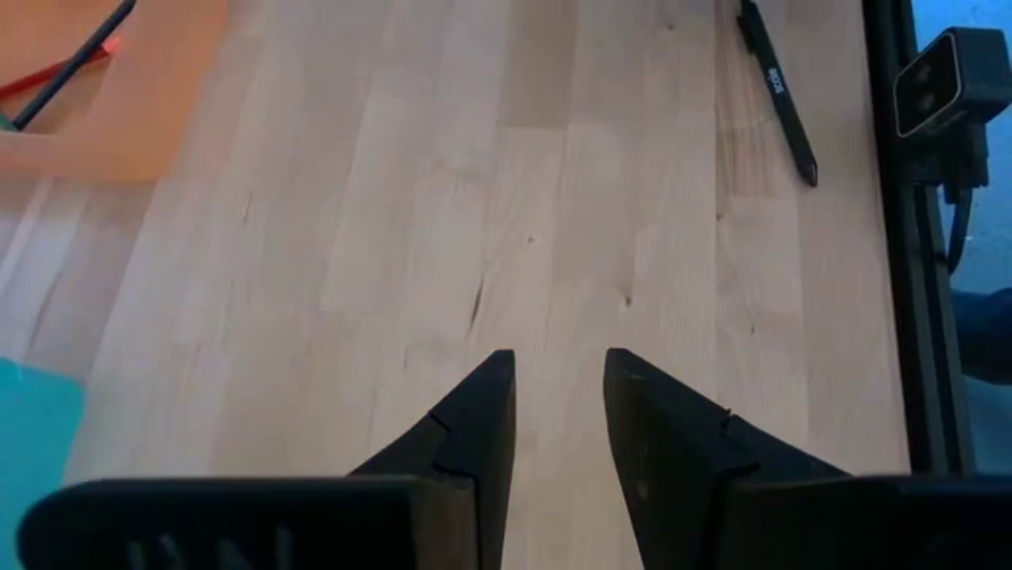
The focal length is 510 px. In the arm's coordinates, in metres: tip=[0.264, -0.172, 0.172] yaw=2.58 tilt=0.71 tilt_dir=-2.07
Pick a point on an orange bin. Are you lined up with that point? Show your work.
Orange bin: at (103, 135)
Spot straight below the gripper: (547, 444)
Error right in the image ≈ -0.266 m
Error up in the image ≈ 0.177 m
Image right, in the arm's axes = (cos(yaw), sin(yaw)) = (cos(2.58), sin(2.58)) = (-0.846, 0.533)
Image up, in the arm's axes = (-sin(yaw), cos(yaw)) = (-0.533, -0.846)
Move = error right × image right + error up × image up = -0.266 × (-0.846, 0.533) + 0.177 × (-0.533, -0.846) = (0.131, -0.292) m
Goal = tip + move = (0.264, -0.172) + (0.131, -0.292) = (0.395, -0.464) m
Length of the move = √(0.131² + (-0.292)²) = 0.320 m
Lined up (within 0.02 m)? 0.320 ≥ 0.02, so no
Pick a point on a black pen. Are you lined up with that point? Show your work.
Black pen: at (770, 65)
Spot straight below the gripper: (547, 444)
Error right in the image ≈ 0.150 m
Error up in the image ≈ 0.234 m
Image right, in the arm's axes = (cos(yaw), sin(yaw)) = (cos(2.58), sin(2.58)) = (-0.846, 0.533)
Image up, in the arm's axes = (-sin(yaw), cos(yaw)) = (-0.533, -0.846)
Move = error right × image right + error up × image up = 0.150 × (-0.846, 0.533) + 0.234 × (-0.533, -0.846) = (-0.252, -0.118) m
Goal = tip + move = (0.264, -0.172) + (-0.252, -0.118) = (0.012, -0.290) m
Length of the move = √((-0.252)² + (-0.118)²) = 0.278 m
Lined up (within 0.02 m)? 0.278 ≥ 0.02, so no
